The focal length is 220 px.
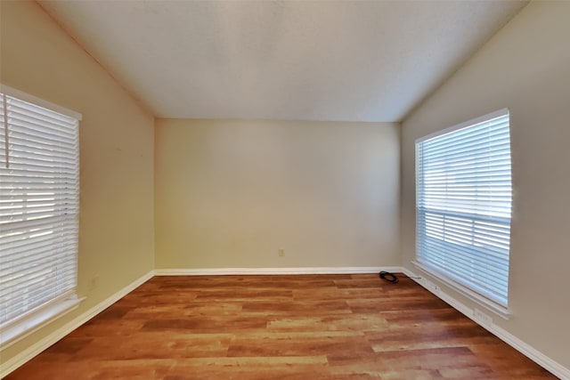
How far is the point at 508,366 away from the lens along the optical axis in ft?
5.18

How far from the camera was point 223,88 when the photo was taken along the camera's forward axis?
2529mm

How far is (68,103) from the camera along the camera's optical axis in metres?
1.91

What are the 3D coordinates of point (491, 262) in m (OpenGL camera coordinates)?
(1.89, -0.67, -1.99)

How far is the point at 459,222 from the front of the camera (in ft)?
7.77

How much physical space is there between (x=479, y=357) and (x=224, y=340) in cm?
201

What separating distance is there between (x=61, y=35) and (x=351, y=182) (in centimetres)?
344

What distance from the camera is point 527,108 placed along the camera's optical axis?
168cm

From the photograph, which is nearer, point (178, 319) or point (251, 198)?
point (178, 319)

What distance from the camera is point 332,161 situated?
3.26m

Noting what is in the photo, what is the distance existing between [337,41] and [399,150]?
79.0 inches

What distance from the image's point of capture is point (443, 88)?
2.49m

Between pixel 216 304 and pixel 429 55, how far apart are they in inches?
132

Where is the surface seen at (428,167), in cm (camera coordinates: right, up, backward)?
(188, 29, -284)

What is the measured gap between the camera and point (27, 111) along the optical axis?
64.1 inches

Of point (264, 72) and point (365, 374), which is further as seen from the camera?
point (264, 72)

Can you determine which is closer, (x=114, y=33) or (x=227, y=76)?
(x=114, y=33)

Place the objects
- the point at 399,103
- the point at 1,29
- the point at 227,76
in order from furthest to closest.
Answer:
the point at 399,103 > the point at 227,76 > the point at 1,29

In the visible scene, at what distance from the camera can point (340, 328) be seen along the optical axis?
6.53 ft

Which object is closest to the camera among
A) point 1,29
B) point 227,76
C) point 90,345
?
point 1,29

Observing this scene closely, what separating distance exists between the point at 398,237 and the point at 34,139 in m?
4.19

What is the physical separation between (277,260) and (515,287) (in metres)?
2.49

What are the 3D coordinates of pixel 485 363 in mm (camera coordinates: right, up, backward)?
(1490, -1288, -1607)
